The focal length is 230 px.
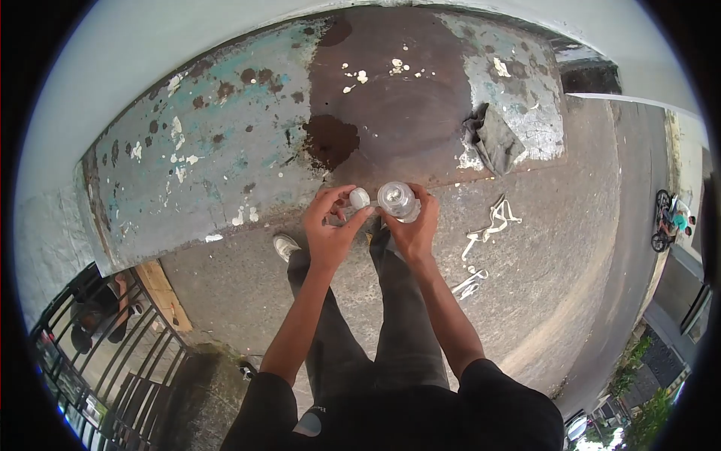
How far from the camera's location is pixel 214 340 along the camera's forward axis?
1288 mm

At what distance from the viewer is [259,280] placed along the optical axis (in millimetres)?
1169

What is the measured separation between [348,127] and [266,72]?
0.239 metres

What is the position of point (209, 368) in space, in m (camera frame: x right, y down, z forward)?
(-1.145, 1.010, 1.168)

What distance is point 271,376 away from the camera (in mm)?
294

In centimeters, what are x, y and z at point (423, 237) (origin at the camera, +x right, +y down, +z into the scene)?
(9.8, 1.2, 38.5)

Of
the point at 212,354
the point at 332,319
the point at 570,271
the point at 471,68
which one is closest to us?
the point at 471,68

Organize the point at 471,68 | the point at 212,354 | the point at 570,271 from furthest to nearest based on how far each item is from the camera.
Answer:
the point at 570,271, the point at 212,354, the point at 471,68

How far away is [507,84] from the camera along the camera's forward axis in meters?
0.467

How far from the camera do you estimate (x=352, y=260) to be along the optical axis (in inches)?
47.01

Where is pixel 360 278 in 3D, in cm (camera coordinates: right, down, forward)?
(-3.2, 25.8, 124.2)

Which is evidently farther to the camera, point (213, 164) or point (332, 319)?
point (332, 319)

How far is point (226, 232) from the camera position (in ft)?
1.690

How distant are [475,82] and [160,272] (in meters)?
1.831

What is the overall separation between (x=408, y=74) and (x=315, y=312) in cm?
53.5

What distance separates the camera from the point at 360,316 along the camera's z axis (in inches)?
52.63

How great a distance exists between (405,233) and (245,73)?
504 millimetres

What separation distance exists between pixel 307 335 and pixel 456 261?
1.176 m

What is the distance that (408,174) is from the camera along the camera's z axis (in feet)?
1.752

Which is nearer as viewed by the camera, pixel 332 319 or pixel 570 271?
pixel 332 319

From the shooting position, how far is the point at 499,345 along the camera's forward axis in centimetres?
180.0

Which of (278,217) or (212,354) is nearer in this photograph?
(278,217)

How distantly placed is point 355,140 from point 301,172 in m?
0.141
